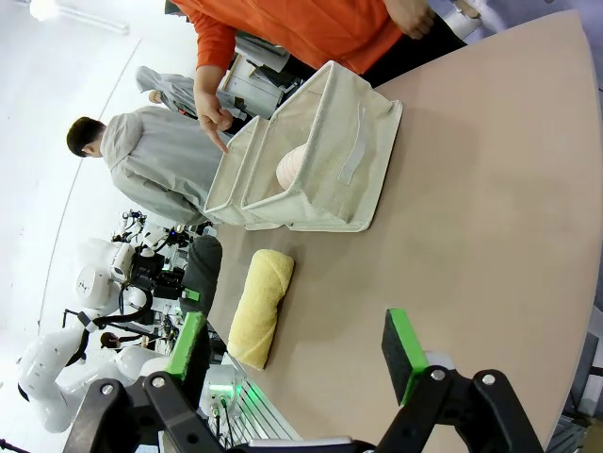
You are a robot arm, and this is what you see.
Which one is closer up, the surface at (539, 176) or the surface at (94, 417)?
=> the surface at (94, 417)
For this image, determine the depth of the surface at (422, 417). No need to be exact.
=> 79 mm
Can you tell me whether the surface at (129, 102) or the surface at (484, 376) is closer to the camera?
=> the surface at (484, 376)
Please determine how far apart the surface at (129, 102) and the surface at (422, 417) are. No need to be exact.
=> 5613 mm
